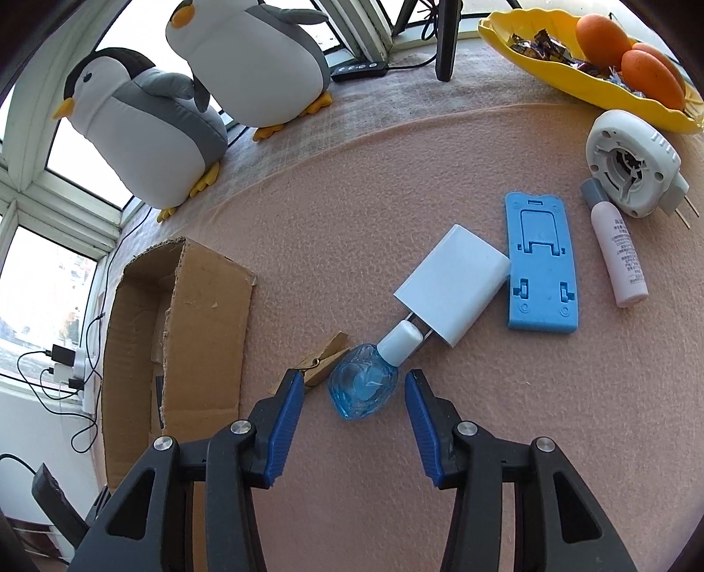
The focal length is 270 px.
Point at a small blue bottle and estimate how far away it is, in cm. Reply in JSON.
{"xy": [363, 382], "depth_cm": 11.9}
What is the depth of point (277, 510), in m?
0.137
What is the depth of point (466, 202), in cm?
14.0
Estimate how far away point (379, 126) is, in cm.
18.8
